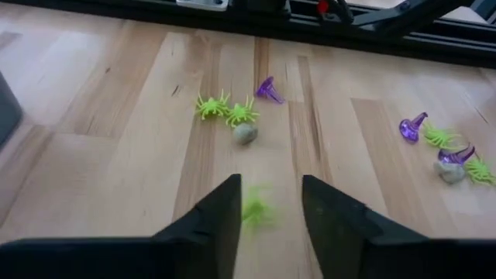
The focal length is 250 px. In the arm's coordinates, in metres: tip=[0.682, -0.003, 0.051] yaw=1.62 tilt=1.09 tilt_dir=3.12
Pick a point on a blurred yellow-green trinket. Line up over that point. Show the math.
Blurred yellow-green trinket: pixel (256, 209)
Where the gripper would land: (259, 225)
Error right in the image: about -0.002 m
Error up in the image: about 0.009 m
Image right, in the arm's axes = (cos(yaw), sin(yaw)) = (cos(1.62), sin(1.62)) = (-0.049, 0.999)
Image up, in the arm's axes = (-sin(yaw), cos(yaw)) = (-0.999, -0.049)
Move = error right * image right + error up * image up = -0.002 * (-0.049, 0.999) + 0.009 * (-0.999, -0.049) = (-0.009, -0.002) m
Goal = tip + move = (0.682, -0.003) + (-0.009, -0.002) = (0.673, -0.005) m
Length of the move = sqrt((-0.009)^2 + (-0.002)^2) = 0.009 m
Lined up before the move (within 0.02 m)? 0.009 < 0.02, so yes
